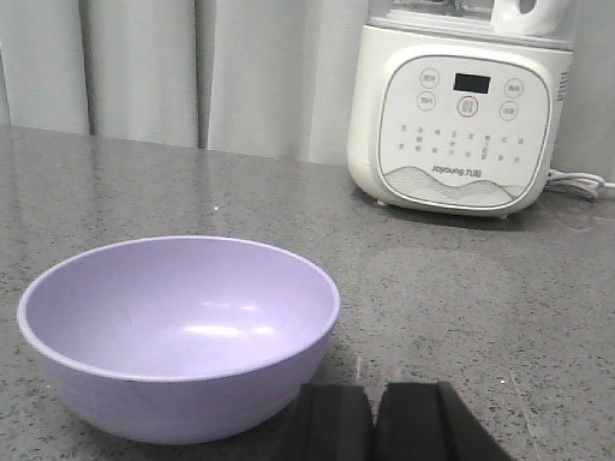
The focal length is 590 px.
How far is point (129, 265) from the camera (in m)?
0.306
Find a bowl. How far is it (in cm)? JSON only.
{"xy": [171, 339], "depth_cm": 30.6}
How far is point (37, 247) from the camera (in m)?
0.431
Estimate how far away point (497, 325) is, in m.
0.399
